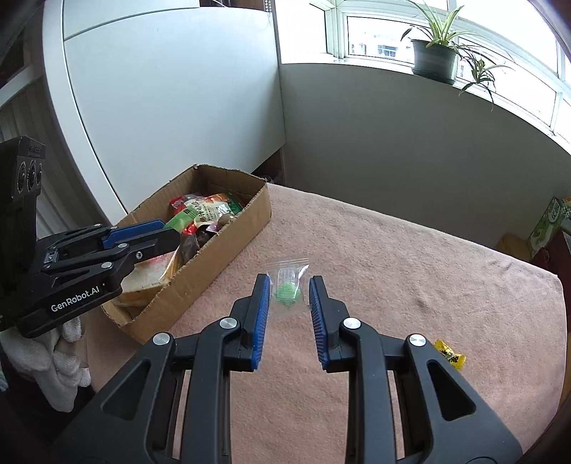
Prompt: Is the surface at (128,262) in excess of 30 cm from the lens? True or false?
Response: false

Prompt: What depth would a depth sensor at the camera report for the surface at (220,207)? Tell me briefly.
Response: 30.3 cm, roughly.

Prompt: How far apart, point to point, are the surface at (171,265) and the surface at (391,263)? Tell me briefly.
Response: Close to 27.1 cm.

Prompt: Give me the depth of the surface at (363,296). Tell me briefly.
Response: The surface at (363,296) sits about 22.9 cm away.

